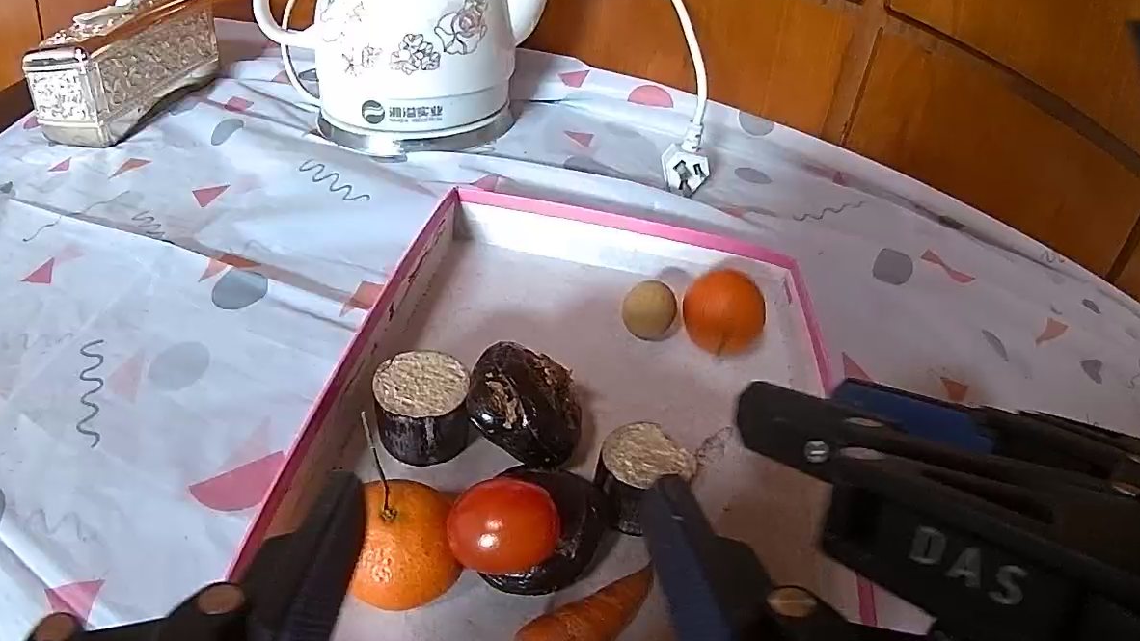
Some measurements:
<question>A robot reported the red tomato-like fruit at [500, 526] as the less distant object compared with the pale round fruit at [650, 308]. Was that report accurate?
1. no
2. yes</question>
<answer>2. yes</answer>
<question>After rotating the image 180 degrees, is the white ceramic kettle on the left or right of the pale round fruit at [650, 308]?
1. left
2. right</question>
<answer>2. right</answer>
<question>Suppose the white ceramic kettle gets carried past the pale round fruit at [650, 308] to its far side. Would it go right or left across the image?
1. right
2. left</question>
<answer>1. right</answer>
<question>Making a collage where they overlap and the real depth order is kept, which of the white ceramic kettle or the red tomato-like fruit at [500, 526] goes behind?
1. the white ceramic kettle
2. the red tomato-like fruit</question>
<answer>1. the white ceramic kettle</answer>
